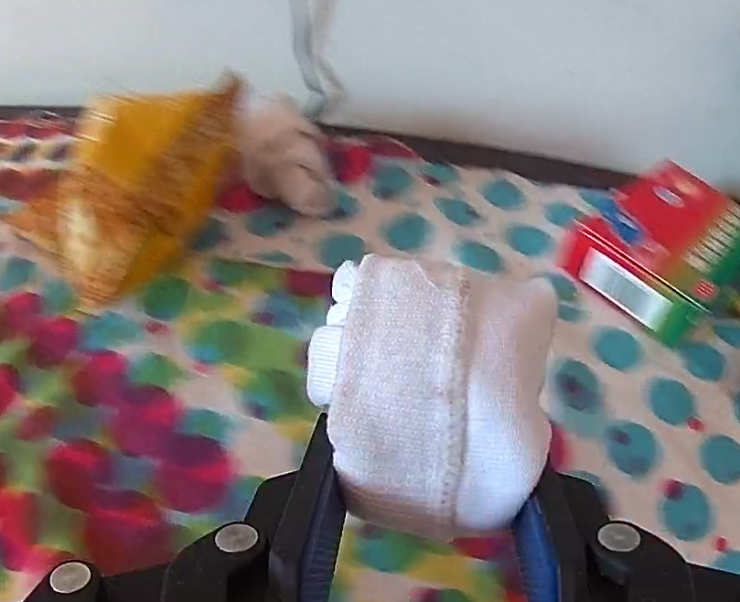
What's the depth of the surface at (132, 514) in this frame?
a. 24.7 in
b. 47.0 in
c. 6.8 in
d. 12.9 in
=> c
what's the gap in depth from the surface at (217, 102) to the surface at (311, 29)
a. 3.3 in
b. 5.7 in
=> a
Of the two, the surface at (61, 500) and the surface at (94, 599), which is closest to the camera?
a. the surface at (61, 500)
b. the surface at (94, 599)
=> b
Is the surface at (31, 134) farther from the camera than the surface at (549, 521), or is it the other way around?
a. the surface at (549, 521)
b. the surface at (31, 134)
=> b
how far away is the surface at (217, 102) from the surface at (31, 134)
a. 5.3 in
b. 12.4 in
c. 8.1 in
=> c
